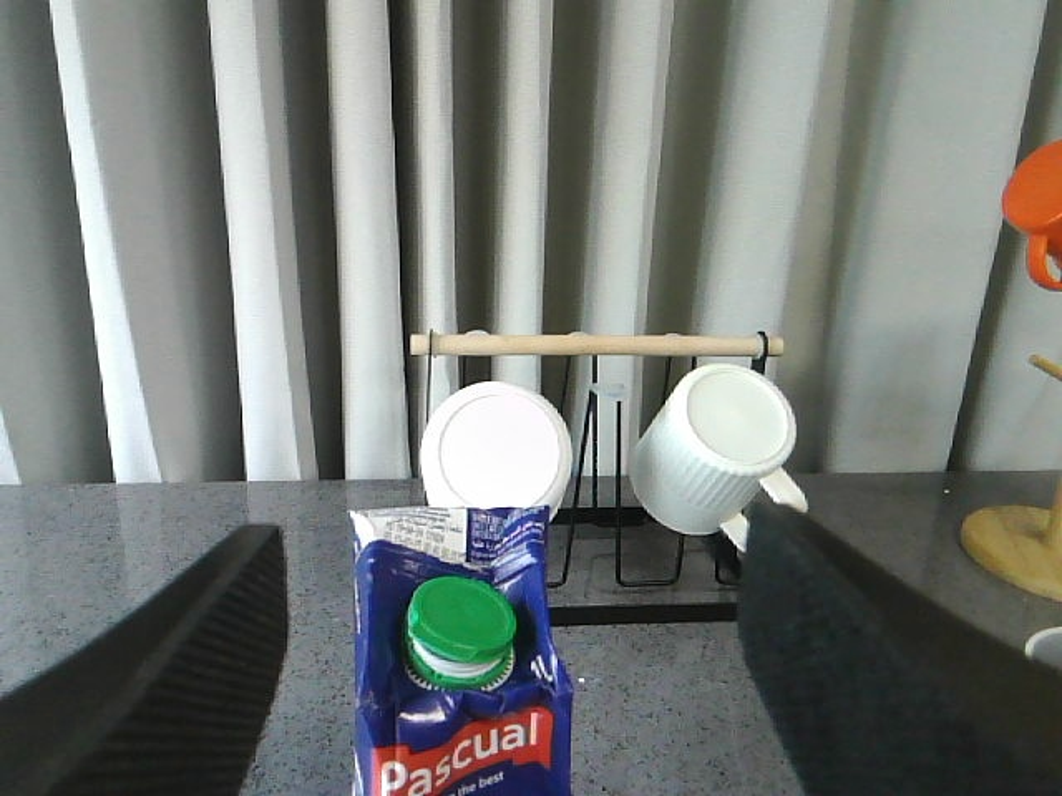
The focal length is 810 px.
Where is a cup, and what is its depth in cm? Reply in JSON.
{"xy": [717, 443], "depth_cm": 47.6}
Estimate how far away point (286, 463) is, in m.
0.697
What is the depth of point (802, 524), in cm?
9.8
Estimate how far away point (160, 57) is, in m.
0.595
